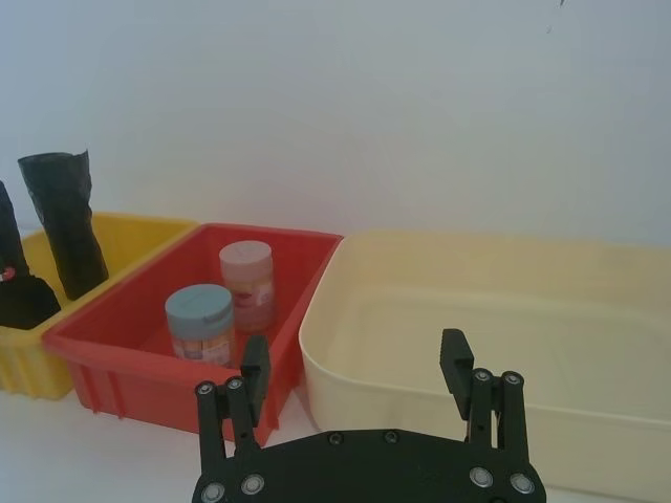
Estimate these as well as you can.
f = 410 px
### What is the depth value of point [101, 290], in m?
That's 0.352 m.

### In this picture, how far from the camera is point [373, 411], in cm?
It's about 24.6 cm away.

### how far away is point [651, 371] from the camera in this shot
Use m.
That's 0.364 m.

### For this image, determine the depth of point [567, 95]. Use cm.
Estimated at 41.2 cm.

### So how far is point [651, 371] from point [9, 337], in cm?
Looks like 52.7 cm.

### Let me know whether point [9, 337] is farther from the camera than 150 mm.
yes

